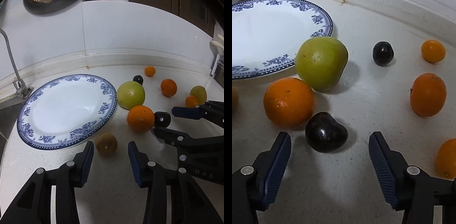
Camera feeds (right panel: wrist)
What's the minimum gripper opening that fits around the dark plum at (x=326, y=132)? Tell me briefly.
Around 2.9 centimetres across.

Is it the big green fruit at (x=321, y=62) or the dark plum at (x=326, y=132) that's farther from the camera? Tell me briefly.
Looks like the big green fruit.

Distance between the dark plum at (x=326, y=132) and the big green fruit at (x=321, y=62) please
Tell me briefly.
About 5.6 centimetres.

